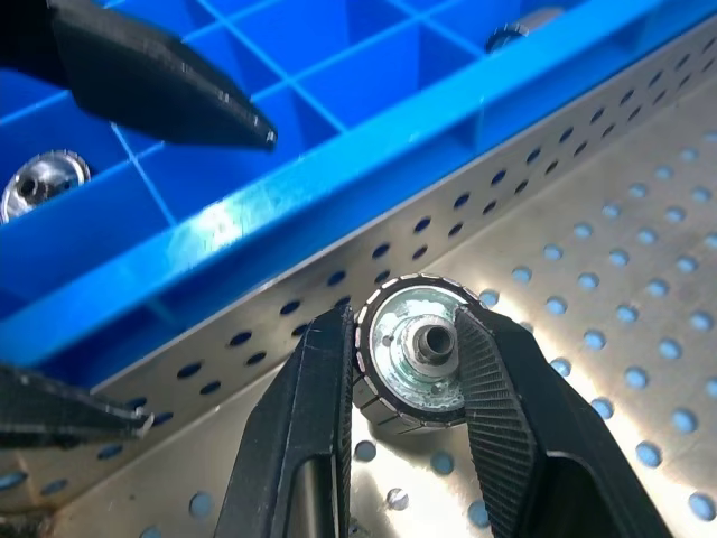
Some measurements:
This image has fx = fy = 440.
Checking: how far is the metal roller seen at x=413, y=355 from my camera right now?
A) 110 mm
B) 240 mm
A
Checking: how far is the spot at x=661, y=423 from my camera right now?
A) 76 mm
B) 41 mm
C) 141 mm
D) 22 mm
C
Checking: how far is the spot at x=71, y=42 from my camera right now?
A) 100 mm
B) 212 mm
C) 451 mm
A
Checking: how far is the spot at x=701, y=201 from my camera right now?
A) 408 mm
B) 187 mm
B
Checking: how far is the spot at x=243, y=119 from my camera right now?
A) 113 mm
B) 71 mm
A
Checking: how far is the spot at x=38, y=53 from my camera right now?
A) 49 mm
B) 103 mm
B
